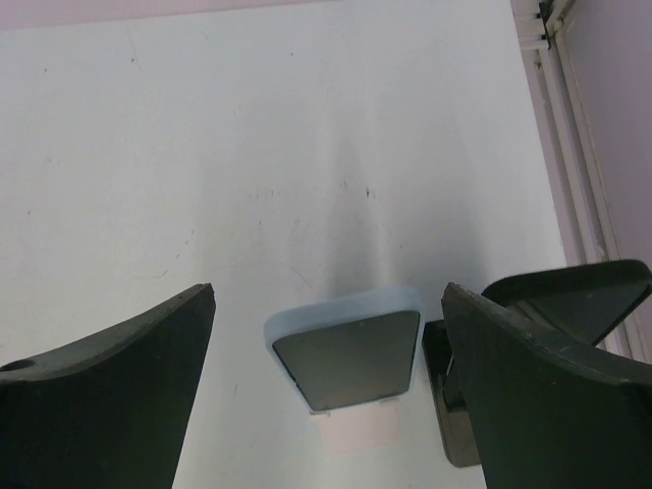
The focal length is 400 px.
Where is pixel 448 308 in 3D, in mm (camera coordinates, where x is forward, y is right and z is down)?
(145, 43, 22)

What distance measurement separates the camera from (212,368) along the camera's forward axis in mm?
346

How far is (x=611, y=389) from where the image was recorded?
0.198 feet

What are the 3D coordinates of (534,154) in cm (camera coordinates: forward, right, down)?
(38.1, 19.6, -9.0)

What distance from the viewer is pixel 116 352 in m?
0.08

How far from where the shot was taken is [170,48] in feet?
1.45

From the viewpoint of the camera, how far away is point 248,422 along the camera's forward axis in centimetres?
33.2

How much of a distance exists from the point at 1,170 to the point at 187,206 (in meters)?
0.21

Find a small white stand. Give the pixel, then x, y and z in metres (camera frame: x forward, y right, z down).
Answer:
[359, 436], at (0.320, 0.023, 0.153)

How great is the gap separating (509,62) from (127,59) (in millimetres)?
415

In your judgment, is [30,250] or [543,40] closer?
[30,250]

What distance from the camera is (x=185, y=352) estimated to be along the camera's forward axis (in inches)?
4.80

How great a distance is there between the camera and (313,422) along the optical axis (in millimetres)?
329

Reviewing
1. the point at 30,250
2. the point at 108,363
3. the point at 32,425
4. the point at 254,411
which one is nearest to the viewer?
the point at 32,425

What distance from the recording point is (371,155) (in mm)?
391

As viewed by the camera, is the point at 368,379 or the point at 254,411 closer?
the point at 368,379

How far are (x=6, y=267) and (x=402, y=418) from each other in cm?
39.8

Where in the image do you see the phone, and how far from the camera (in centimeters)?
(349, 351), 20.0 centimeters
